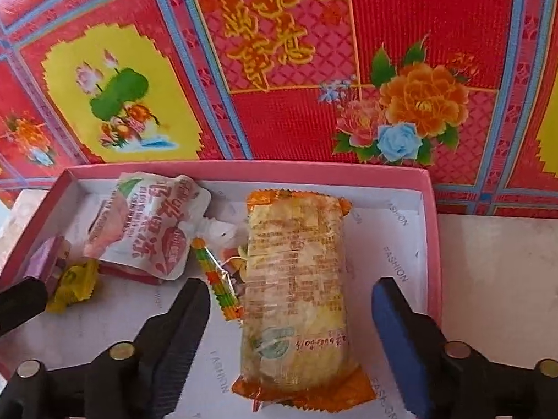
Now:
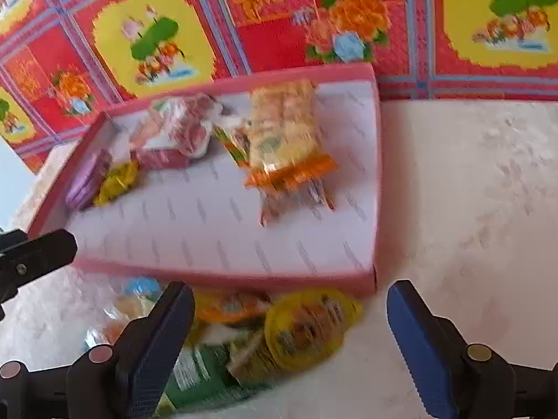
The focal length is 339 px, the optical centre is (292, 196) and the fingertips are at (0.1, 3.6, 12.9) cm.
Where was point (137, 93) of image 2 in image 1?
[104, 156]
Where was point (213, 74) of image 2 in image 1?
[199, 150]
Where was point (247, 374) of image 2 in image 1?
out of view
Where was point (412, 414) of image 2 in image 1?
out of view
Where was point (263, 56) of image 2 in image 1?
[271, 139]
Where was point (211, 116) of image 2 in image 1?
[194, 214]
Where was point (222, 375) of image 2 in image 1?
out of view
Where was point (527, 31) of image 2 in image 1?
out of view
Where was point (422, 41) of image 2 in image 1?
[504, 146]
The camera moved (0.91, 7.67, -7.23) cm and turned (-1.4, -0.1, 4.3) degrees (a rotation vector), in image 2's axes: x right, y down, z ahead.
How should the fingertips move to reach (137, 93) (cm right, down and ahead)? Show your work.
In image 1: (104, 156)
Lens distortion: too large to triangulate
Depth by eye ~ 29.8 cm
Right of the camera ~ -15.3 cm
Down from the camera ~ -10.1 cm
Offset = (right, down, depth) - fingertips = (-15.3, -10.1, 29.8) - (0.1, 3.6, 12.9) = (-15.4, -13.7, 16.9) cm
Would closing now pinch that exact spot? no
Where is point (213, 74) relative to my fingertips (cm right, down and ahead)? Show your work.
In image 1: (199, 150)
Lens distortion: too large to triangulate
Depth by eye ~ 27.2 cm
Right of the camera ~ -6.8 cm
Down from the camera ~ -10.5 cm
Offset = (right, down, depth) - fingertips = (-6.8, -10.5, 27.2) - (0.1, 3.6, 12.9) = (-6.9, -14.1, 14.3) cm
Would closing now pinch that exact spot? no
